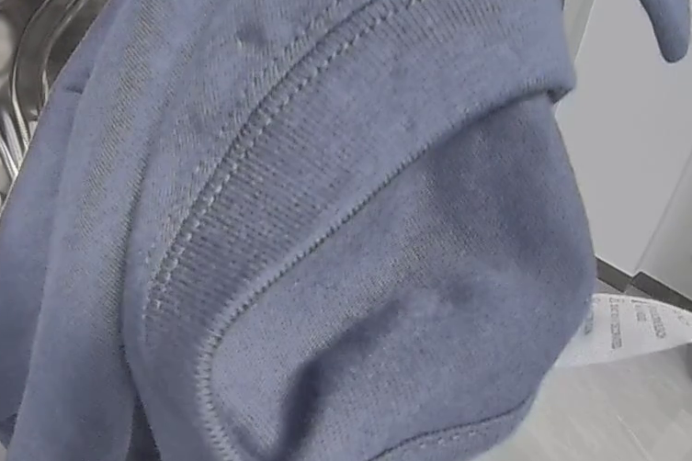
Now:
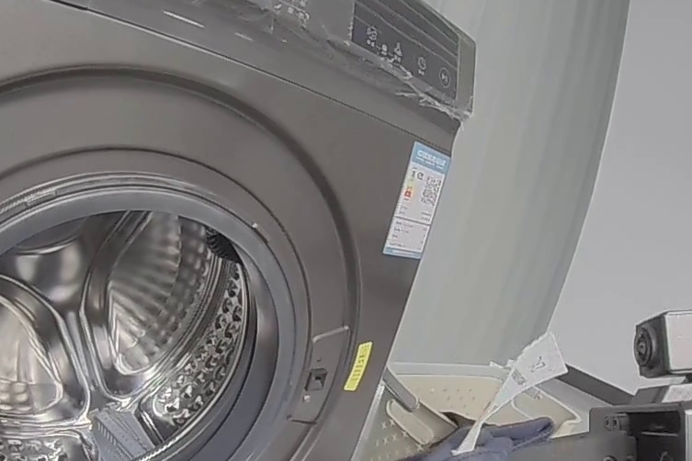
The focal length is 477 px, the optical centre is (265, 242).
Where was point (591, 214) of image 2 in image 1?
[575, 74]
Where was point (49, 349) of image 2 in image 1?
out of view
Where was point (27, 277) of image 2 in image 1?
out of view
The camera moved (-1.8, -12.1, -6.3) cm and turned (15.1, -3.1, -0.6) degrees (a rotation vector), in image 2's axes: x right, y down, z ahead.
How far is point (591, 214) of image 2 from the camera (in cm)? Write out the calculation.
Match in image 1: (575, 74)
Lens distortion: too large to triangulate
Depth: about 212.0 cm
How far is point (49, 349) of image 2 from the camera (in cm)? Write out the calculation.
Match in image 1: out of view, so can't triangulate
Depth: about 59.9 cm
